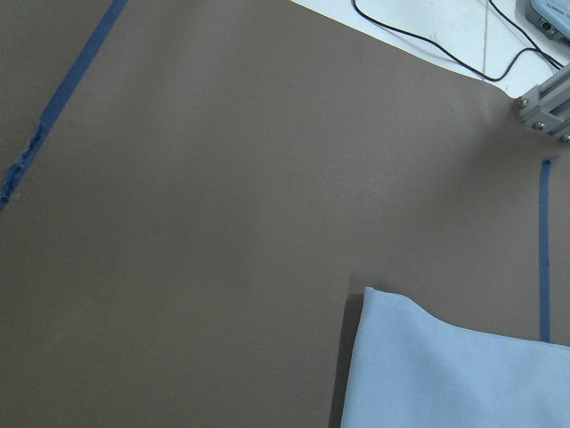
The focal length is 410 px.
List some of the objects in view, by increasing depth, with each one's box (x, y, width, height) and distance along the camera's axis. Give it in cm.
1. blue tape strip: [0, 0, 128, 211]; 27.9 cm
2. light blue cloth: [342, 288, 228, 140]; 28.5 cm
3. gray metal bracket: [518, 65, 52, 79]; 37.8 cm
4. blue tape strip: [539, 156, 20, 186]; 39.6 cm

